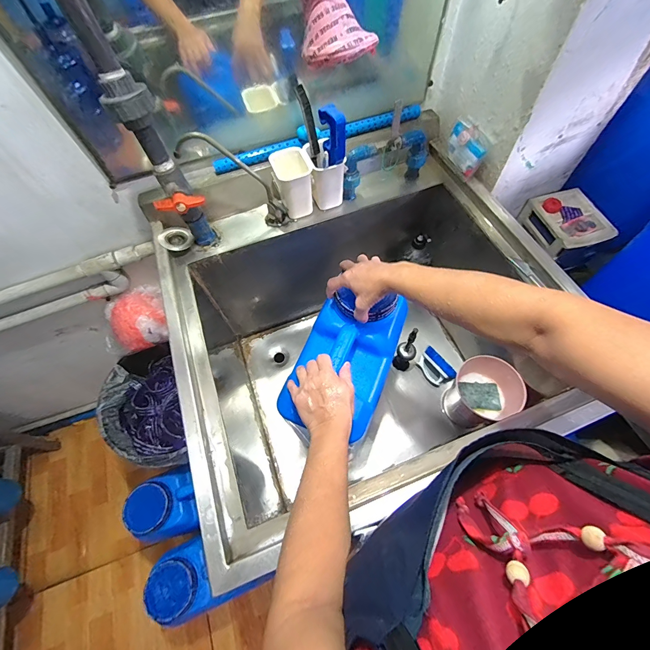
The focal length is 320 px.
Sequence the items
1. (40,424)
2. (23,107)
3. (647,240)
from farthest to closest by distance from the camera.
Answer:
1. (40,424)
2. (647,240)
3. (23,107)

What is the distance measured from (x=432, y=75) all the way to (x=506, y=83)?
0.205 metres

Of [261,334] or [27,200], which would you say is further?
[261,334]

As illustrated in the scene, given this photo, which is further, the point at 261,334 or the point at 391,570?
the point at 261,334

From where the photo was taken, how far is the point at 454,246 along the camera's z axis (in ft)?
2.723

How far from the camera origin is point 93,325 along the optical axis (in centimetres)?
98.1

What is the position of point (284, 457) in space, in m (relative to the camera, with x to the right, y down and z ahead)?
(-0.108, 0.353, 0.860)

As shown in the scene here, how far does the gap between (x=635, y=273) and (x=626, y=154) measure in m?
0.293

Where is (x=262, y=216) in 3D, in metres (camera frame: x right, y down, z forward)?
(-0.140, -0.243, 0.723)

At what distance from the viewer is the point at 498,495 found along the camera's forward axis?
0.258 m

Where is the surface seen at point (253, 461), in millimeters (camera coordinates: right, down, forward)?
(-195, 372, 876)

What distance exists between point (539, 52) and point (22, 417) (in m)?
1.728

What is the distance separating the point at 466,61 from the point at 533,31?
15.6 cm

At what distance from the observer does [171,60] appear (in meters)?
1.039

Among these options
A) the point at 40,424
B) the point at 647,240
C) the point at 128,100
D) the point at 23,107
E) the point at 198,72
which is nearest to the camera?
the point at 128,100

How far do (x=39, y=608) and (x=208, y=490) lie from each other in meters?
1.200

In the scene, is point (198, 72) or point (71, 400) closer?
point (198, 72)

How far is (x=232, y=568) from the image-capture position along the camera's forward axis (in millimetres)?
405

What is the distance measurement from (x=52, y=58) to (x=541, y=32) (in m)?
0.764

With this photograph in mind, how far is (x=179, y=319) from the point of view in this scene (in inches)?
22.89

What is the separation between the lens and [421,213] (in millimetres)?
835

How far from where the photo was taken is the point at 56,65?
1.653 ft

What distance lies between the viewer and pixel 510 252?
64.9 cm
